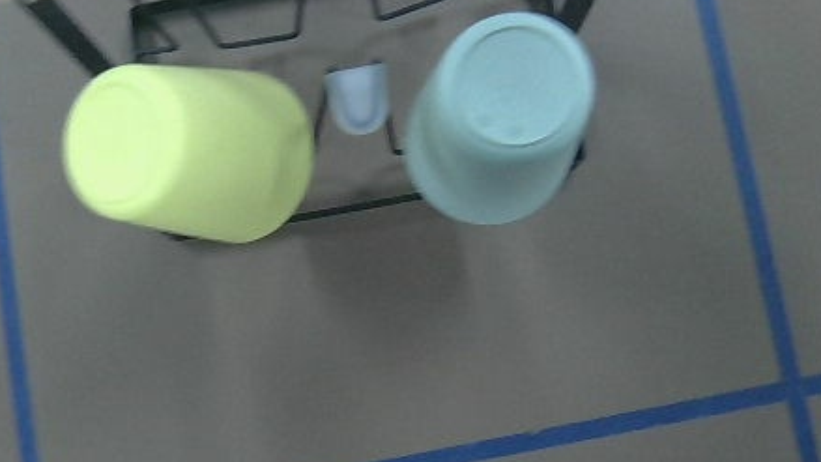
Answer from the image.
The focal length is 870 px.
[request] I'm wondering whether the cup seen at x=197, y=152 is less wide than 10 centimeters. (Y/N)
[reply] Y
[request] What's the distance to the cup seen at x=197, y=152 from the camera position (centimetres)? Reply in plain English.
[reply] I'd say 29.7 centimeters.
